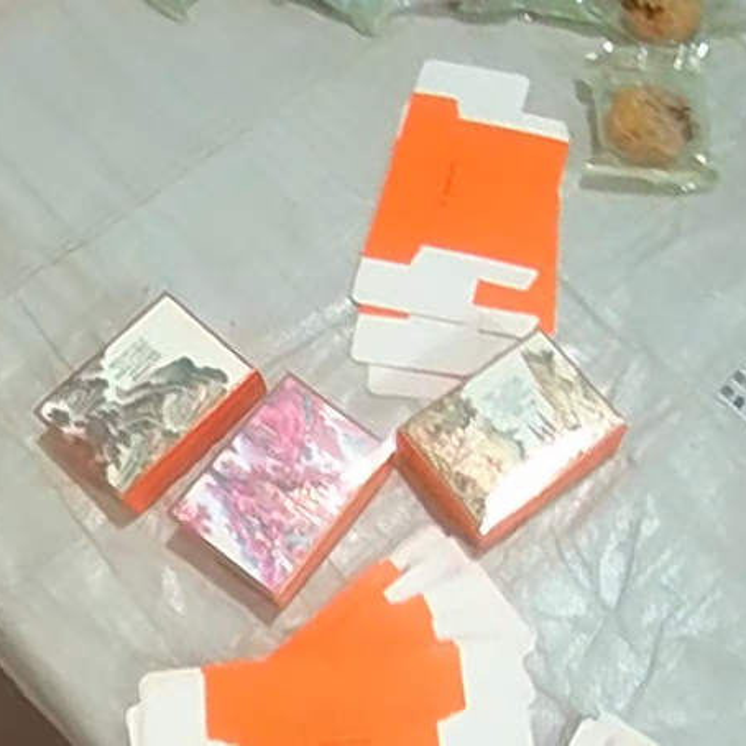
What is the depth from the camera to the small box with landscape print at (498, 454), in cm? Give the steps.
Edges: (423, 503), (587, 378)
Real size parallel to the image plane ~ 14.8 cm
Size in the image = sqrt((587 - 423)**2 + (503 - 378)**2) = 206 px
Focal length ~ 950 px
Depth = focal length * real size / size in the image = 950 * 14.8 / 206 = 68.3 cm
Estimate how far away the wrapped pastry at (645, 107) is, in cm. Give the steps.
Edges: (649, 45), (649, 188)
Real size parallel to the image plane ~ 12.0 cm
Size in the image = 188 - 45 = 143 px
Depth = focal length * real size / size in the image = 950 * 12.0 / 143 = 79.7 cm
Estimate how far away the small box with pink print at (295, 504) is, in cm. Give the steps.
Edges: (342, 412), (223, 560)
Real size parallel to the image plane ~ 13.4 cm
Size in the image = sqrt((342 - 223)**2 + (560 - 412)**2) = 190 px
Depth = focal length * real size / size in the image = 950 * 13.4 / 190 = 67.0 cm
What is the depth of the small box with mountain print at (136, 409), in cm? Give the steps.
Edges: (72, 479), (221, 338)
Real size parallel to the image plane ~ 15.1 cm
Size in the image = sqrt((221 - 72)**2 + (479 - 338)**2) = 205 px
Depth = focal length * real size / size in the image = 950 * 15.1 / 205 = 70.0 cm
